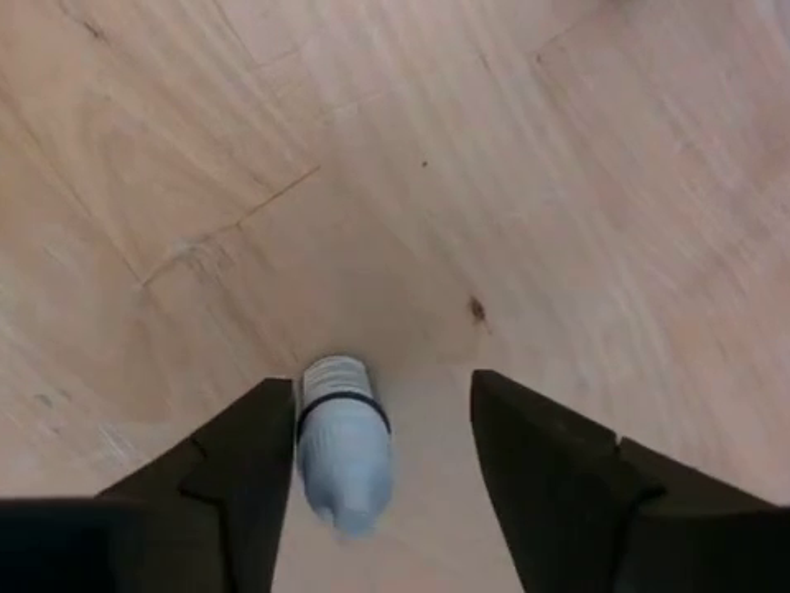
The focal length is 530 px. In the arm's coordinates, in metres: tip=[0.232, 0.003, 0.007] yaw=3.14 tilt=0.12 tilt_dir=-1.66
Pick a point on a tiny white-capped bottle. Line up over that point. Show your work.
Tiny white-capped bottle: at (343, 420)
Where the gripper would land: (385, 389)
Gap right in the image ~ -0.009 m
Gap up in the image ~ 0.002 m
Image right, in the arm's axes = (cos(yaw), sin(yaw)) = (cos(3.14), sin(3.14)) = (-1.000, 0.002)
Image up, in the arm's axes = (-sin(yaw), cos(yaw)) = (-0.002, -1.000)
Move = gap right * image right + gap up * image up = -0.009 * (-1.000, 0.002) + 0.002 * (-0.002, -1.000) = (0.009, -0.002) m
Target = tip + move = (0.232, 0.003) + (0.009, -0.002) = (0.241, 0.001) m
Distance to move = sqrt(0.009**2 + (-0.002)**2) = 0.009 m
Lined up before moving (within 0.02 m)? 0.009 < 0.02, so yes
